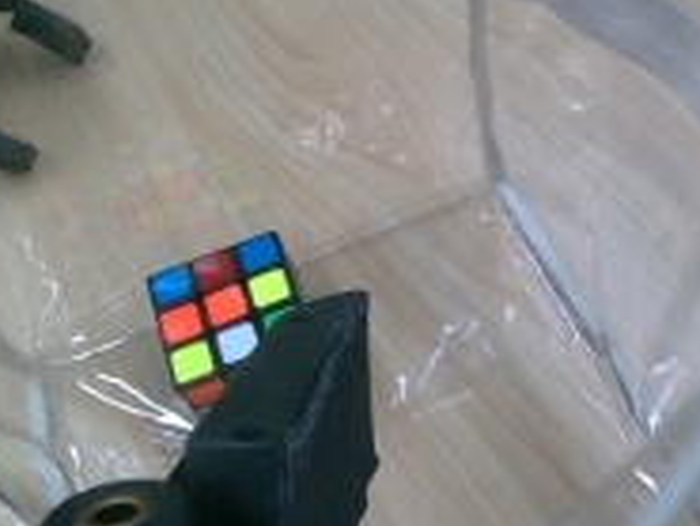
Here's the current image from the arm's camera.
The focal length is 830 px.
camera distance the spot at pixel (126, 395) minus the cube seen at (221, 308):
56 mm.
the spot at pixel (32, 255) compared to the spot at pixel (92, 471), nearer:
The spot at pixel (92, 471).
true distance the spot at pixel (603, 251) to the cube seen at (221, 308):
177 mm.
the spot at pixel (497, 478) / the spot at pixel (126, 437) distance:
164 mm.
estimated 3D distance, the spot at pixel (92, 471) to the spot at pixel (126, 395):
36 mm.
